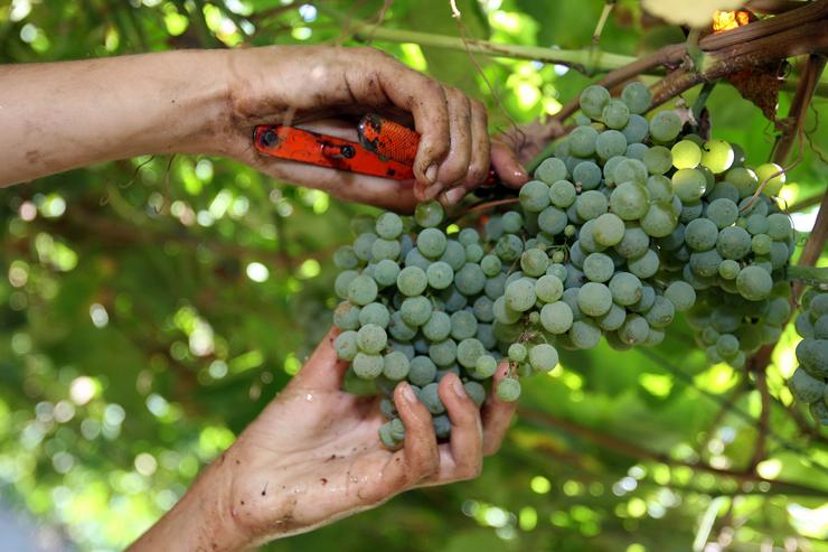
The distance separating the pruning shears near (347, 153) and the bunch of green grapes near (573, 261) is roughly fourteen centimetres.
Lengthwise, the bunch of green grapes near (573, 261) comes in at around twenty-one centimetres.
